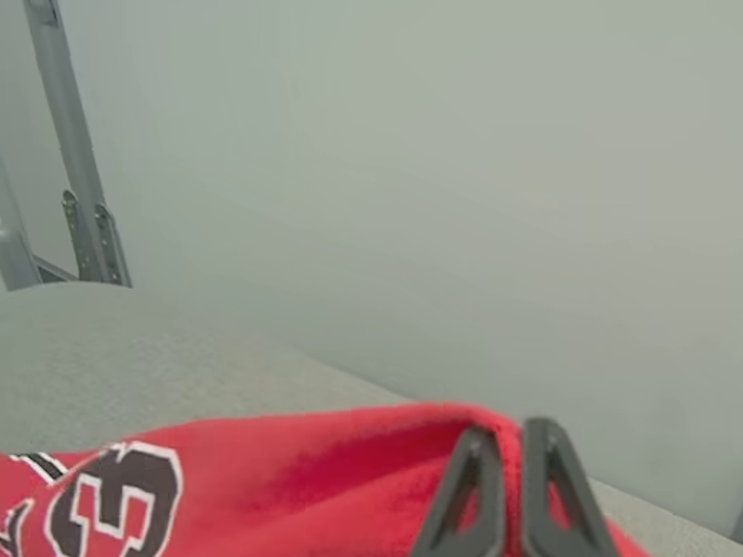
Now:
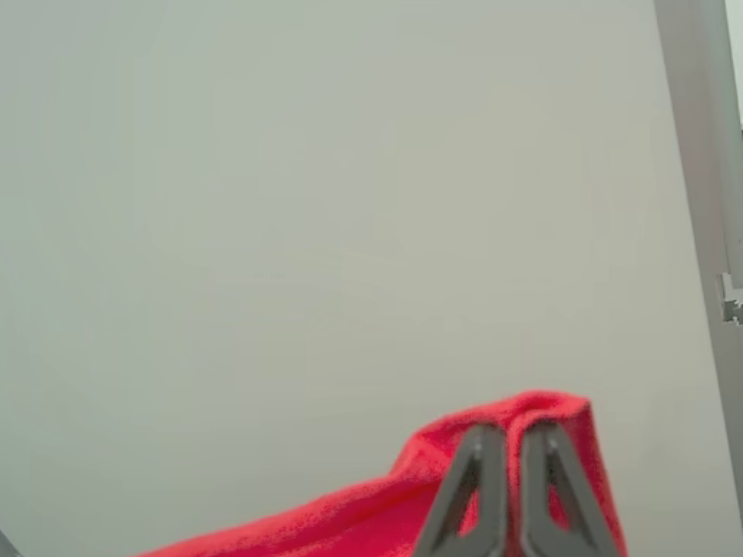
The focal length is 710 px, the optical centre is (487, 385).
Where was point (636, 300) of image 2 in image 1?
out of view
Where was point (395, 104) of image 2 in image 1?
out of view
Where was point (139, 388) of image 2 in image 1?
[312, 90]
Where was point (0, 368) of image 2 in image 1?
[180, 17]
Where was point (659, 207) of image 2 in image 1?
out of view
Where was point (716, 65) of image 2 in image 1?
out of view
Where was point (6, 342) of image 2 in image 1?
out of view
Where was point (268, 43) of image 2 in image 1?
out of view
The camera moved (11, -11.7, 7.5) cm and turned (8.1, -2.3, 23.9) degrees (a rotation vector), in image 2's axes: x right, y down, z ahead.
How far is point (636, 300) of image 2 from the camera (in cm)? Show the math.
In image 1: out of view, so can't triangulate
Depth by eye ≈ 50.3 cm
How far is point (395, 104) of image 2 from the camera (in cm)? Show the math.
In image 1: out of view, so can't triangulate
Depth by eye ≈ 47.9 cm
